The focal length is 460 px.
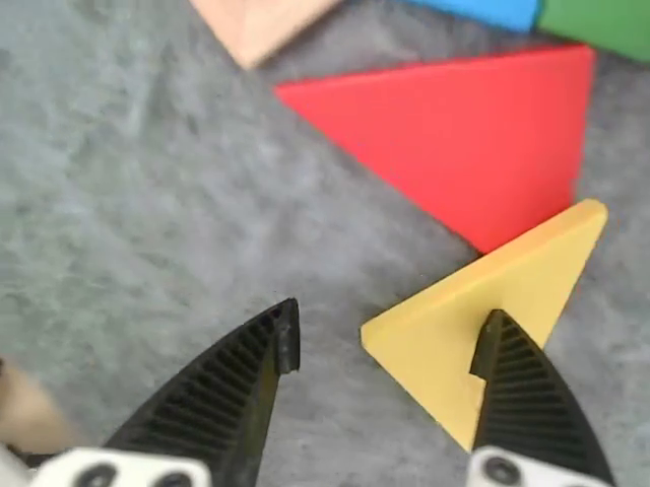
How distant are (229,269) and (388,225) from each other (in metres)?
0.05

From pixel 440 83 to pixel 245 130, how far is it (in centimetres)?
4.9

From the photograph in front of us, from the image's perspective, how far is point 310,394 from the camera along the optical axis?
0.15 m

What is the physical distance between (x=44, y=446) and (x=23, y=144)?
0.11 metres

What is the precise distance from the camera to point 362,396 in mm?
153

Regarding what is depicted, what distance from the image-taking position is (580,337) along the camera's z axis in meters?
0.15

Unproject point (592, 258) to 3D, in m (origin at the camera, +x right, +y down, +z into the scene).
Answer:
(0.080, 0.006, 0.135)

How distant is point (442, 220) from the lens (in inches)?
4.97

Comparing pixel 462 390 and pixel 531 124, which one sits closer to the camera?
pixel 531 124

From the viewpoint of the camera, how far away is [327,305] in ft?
0.46

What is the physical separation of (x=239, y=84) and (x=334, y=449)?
0.12 meters

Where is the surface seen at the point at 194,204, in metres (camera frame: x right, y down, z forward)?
(-0.033, -0.009, 0.124)

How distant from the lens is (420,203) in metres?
0.12

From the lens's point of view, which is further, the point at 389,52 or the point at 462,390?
the point at 462,390

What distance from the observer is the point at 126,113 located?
11.3 centimetres

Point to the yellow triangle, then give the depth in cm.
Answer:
[457, 340], 13.1 cm

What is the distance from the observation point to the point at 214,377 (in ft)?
0.31

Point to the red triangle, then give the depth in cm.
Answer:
(467,142), 11.6 cm
